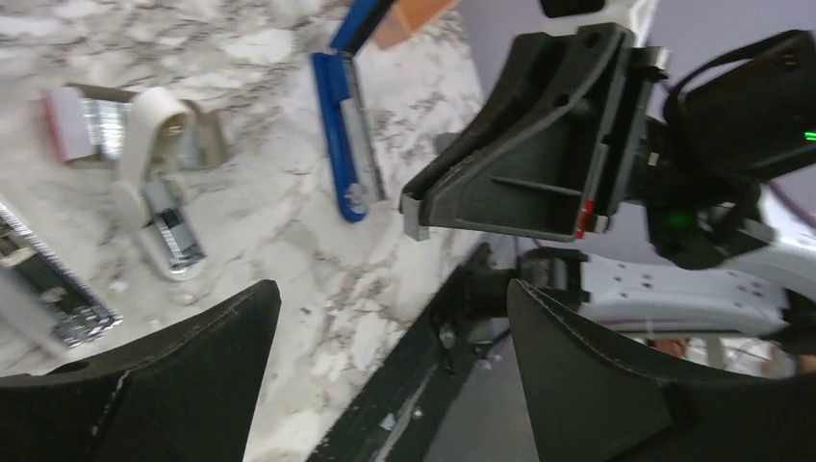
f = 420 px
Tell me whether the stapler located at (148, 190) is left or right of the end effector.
left
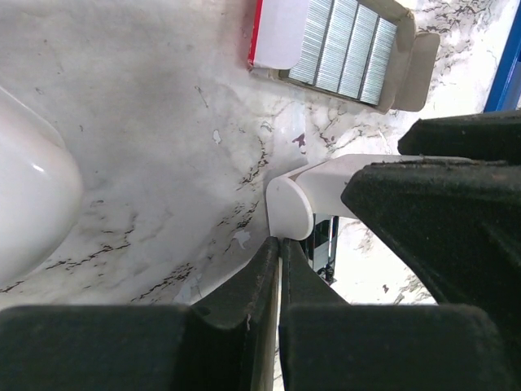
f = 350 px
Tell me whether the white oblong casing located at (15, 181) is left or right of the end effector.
left
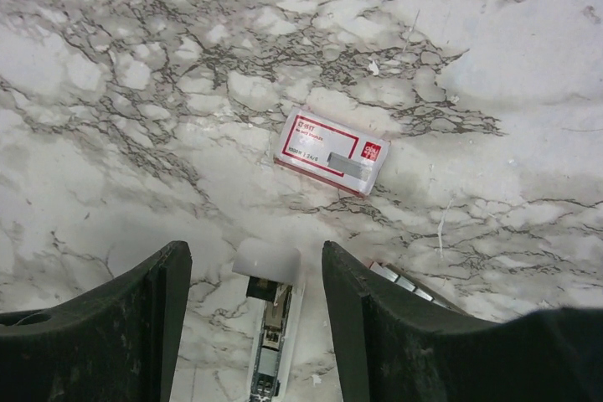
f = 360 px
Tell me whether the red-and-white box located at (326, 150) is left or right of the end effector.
right
